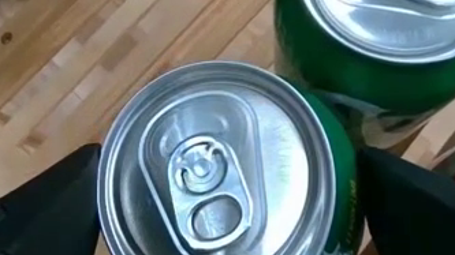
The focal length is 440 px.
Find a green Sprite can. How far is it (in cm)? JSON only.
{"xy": [226, 201], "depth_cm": 8.7}
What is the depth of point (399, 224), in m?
0.087
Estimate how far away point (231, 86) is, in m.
0.097
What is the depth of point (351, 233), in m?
0.093
